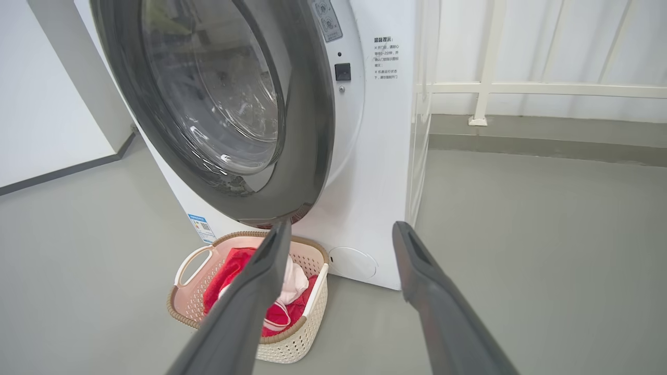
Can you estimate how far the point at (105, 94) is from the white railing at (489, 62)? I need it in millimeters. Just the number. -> 1772
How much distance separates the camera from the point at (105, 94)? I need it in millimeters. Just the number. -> 1280
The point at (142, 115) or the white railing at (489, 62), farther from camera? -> white railing at (489, 62)
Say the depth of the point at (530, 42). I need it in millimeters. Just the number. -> 827
